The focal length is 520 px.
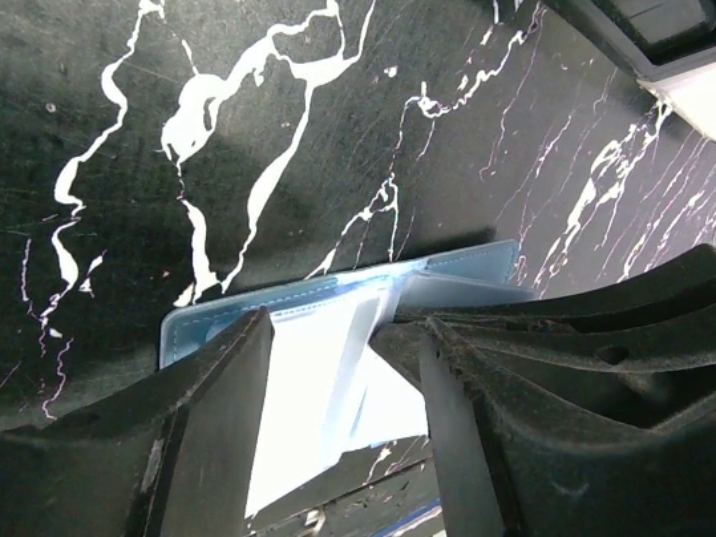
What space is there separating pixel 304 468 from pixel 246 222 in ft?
0.399

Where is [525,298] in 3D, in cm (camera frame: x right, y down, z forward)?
(7.5, 1.3, 23.5)

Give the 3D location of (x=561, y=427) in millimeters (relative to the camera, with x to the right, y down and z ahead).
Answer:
(27, 21, 69)

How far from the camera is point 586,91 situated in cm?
21.3

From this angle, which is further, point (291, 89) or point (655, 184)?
point (655, 184)

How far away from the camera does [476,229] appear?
21.6 centimetres

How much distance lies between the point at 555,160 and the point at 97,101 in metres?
0.189

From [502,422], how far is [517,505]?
1.2 cm

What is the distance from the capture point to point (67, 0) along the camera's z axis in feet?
0.285

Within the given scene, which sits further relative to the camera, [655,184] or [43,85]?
[655,184]

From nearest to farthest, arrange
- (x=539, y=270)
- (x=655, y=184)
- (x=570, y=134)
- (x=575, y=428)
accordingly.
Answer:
1. (x=575, y=428)
2. (x=570, y=134)
3. (x=539, y=270)
4. (x=655, y=184)

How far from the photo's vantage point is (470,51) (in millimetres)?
157

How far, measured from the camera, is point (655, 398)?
6.36 inches

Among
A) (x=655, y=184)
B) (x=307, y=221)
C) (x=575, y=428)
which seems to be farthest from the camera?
(x=655, y=184)

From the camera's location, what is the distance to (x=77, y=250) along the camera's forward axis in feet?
0.370

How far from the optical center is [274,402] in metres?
0.179

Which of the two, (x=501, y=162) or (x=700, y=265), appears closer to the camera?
(x=700, y=265)

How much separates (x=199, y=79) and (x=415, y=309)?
12.1 centimetres

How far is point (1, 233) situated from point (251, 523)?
18.4 centimetres

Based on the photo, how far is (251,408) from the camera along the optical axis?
125 millimetres

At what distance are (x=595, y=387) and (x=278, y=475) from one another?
12.1cm

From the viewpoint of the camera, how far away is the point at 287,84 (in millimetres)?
123

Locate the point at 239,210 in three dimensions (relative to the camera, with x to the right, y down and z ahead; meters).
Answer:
(-0.031, -0.015, 0.135)
